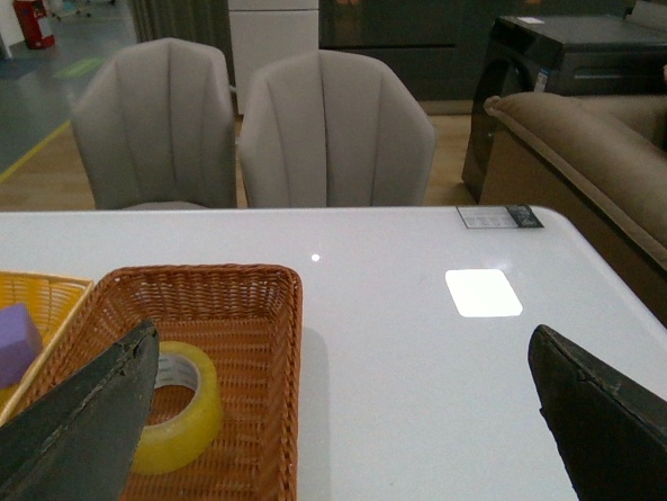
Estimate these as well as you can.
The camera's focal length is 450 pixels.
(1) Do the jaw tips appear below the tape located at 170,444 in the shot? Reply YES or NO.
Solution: NO.
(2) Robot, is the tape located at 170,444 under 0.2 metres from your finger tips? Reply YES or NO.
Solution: NO.
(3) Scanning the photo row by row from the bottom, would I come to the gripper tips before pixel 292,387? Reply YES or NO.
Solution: NO.
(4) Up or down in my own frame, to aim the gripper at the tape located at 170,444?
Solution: Down.
